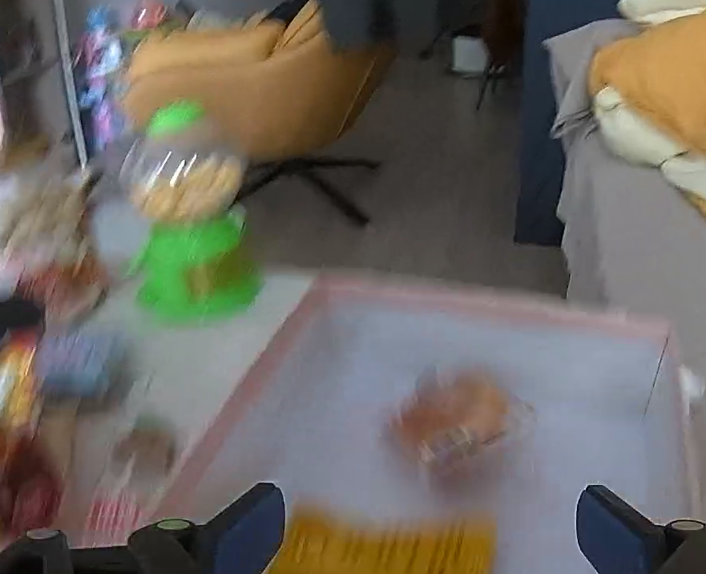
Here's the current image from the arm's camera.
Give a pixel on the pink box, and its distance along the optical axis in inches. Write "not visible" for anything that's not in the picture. 469,305, 12.1 inches
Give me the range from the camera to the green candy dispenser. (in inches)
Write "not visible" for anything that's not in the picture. Roughly 15.9 inches.
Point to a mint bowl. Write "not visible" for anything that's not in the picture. not visible
